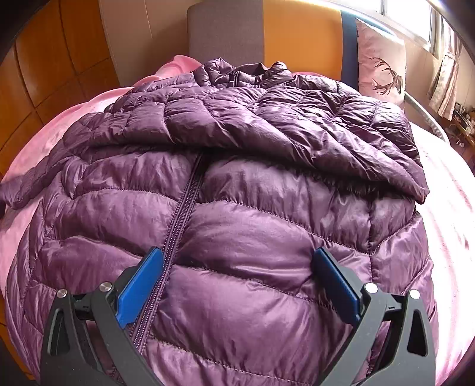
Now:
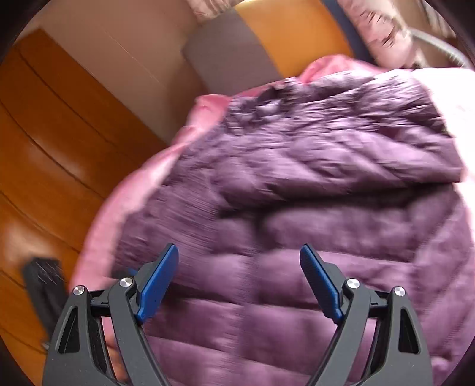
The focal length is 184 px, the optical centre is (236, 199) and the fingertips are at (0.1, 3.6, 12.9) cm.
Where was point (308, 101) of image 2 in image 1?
[291, 86]
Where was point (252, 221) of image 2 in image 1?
[194, 159]
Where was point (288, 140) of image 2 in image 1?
[260, 105]
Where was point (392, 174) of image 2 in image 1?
[363, 163]
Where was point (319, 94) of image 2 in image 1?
[304, 86]
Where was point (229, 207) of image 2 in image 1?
[174, 140]
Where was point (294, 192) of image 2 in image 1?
[255, 143]
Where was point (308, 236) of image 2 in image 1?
[260, 195]
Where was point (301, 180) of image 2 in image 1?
[268, 133]
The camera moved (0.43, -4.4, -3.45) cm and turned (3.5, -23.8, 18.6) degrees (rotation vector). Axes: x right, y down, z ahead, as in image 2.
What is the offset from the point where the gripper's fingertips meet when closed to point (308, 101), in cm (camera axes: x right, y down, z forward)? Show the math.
Same point in image 1: (291, 86)
Lens distortion: too large to triangulate
Estimated depth ≈ 23.3 cm
Right of the camera ≈ 10.9 cm
Down from the camera ≈ -14.7 cm
Offset = (right, down, depth) - fingertips = (10.9, -14.7, 23.3) - (0.1, 3.6, 12.9) = (10.8, -18.3, 10.4) cm
Is that point where the fingertips would close? no
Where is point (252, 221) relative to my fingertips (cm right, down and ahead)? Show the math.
Same point in image 1: (194, 159)
Lens distortion: small
Without the rotation = (194, 159) rotated by (-3.5, 23.8, -18.6) degrees = (262, 174)
Disparity in y = 174 - 221 = -47 px
Pixels from centre = 174 - 199 = -25 px
Depth = (focal length * move down - pixels from centre * move ahead) / disparity = (184 * (-4.4) - (-25) * (-3.45)) / (-47) = (-809.6 - 86.25) / (-47) = -895.85 / (-47) = 19.1 cm
Right of the camera = (x - centre x) * depth / focal length = (252 - 236) * 19.1 / 184 = 1.7 cm
Down from the camera = (y - centre y) * depth / focal length = (221 - 199) * 19.1 / 184 = 2.3 cm
Offset = (right, down, depth) - fingertips = (1.7, 2.3, 19.1) - (0.1, 3.6, 12.9) = (1.6, -1.3, 6.2) cm
Is that point where the fingertips would close? no
